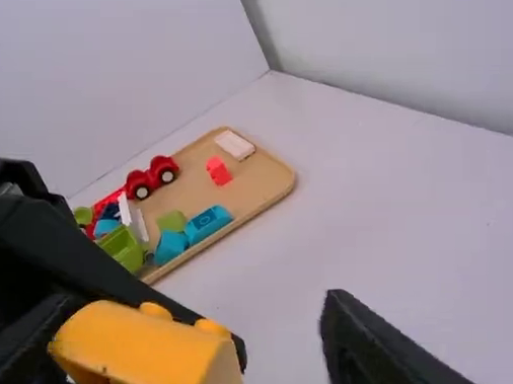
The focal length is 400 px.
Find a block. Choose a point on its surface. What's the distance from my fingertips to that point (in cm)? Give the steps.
Where the fingertips would meet: pixel (201, 313), depth: about 9.5 cm
Block: pixel (141, 351), depth: about 7.7 cm
Forward = object depth - fingertip depth = 7.7 - 9.5 = -1.8 cm
Right of the fingertips: about -1.2 cm
Down from the fingertips: about 0.1 cm
Distance = sqrt(forward^2 + right^2 + down^2) = sqrt((-1.8)^2 + (-1.2)^2 + 0.1^2) = 2.2 cm
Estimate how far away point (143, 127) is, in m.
0.818
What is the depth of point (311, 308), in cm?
35.2
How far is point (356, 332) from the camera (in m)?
0.073
